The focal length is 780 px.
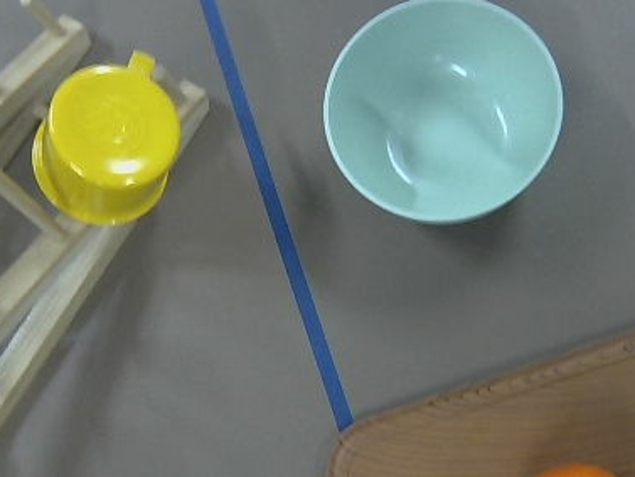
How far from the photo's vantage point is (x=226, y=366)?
0.49 metres

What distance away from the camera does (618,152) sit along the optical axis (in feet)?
1.56

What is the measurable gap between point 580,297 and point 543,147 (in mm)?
93

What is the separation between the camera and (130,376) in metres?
0.50

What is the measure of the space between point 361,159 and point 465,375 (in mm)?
143

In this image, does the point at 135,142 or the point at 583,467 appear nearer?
the point at 583,467

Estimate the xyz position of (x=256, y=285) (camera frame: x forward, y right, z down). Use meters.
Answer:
(0.498, -0.038, 0.030)

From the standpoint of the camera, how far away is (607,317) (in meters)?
0.45

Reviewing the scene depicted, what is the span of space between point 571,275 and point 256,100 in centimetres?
23.6

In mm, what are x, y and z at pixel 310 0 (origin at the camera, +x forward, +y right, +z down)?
(548, -4, -163)

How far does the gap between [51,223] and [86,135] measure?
66 millimetres

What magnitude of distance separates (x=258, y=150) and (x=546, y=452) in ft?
0.86

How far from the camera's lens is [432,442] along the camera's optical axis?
1.442ft

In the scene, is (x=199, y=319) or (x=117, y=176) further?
(x=199, y=319)

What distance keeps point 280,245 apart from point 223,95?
0.374 ft

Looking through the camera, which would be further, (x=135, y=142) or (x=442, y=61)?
(x=442, y=61)

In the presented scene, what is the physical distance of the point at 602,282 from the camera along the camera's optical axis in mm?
455

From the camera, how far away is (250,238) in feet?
1.67

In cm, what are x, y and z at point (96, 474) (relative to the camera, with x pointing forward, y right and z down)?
(48.4, -13.4, 14.4)

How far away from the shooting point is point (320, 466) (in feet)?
1.51

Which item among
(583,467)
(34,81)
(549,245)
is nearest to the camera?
(583,467)

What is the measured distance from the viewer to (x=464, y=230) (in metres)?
0.48

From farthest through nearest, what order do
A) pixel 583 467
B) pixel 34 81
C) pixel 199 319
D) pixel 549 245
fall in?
pixel 34 81, pixel 199 319, pixel 549 245, pixel 583 467
